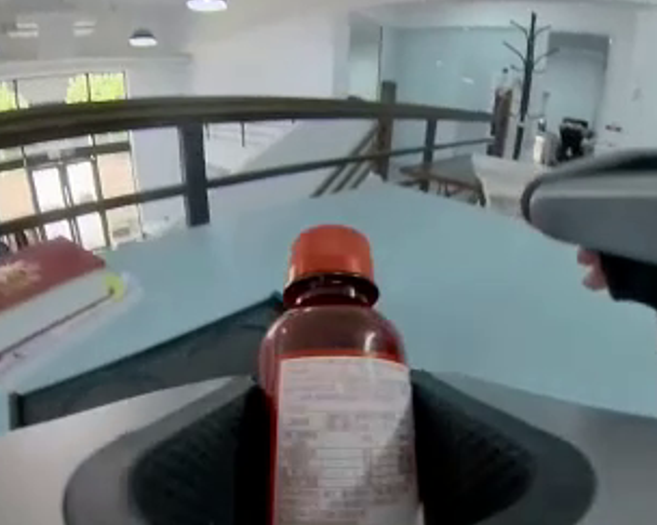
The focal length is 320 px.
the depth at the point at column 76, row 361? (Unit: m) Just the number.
0.312

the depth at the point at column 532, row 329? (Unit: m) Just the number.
0.425

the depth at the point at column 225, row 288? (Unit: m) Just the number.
0.490

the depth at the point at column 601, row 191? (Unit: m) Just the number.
0.115

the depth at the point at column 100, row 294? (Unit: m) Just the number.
0.409

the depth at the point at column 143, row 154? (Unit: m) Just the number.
6.395

